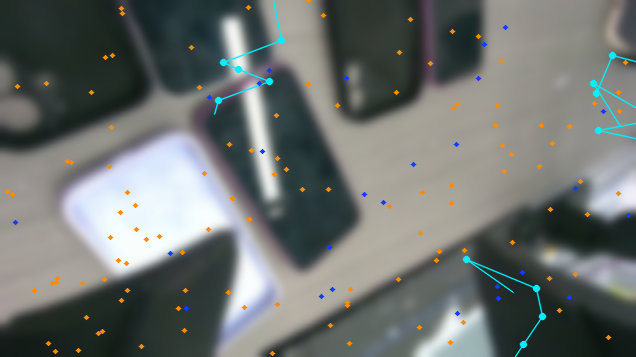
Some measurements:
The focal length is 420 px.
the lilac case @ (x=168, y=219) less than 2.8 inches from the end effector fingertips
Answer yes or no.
no
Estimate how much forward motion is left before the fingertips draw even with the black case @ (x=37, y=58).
about 3.3 inches
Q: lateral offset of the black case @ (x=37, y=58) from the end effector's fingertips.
5.7 inches left
